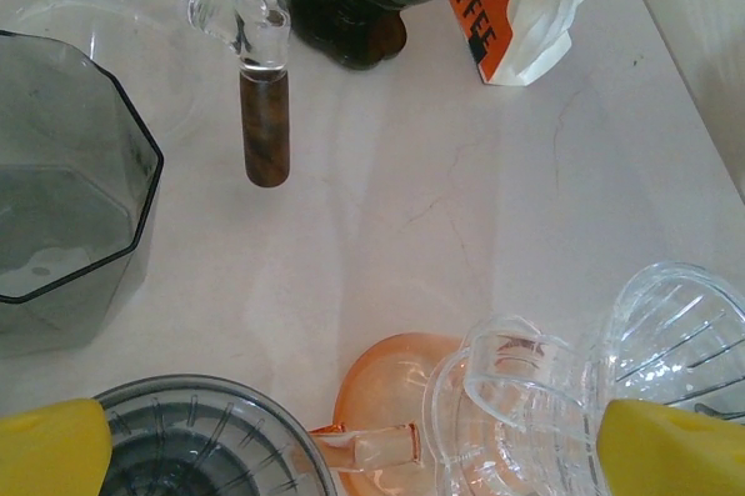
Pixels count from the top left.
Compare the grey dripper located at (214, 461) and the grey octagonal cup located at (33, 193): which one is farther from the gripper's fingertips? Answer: The grey octagonal cup
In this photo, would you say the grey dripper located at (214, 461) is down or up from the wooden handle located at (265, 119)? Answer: Down
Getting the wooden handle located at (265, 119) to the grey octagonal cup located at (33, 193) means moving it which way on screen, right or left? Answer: Left
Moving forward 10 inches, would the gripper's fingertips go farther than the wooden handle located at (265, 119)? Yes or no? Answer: Yes
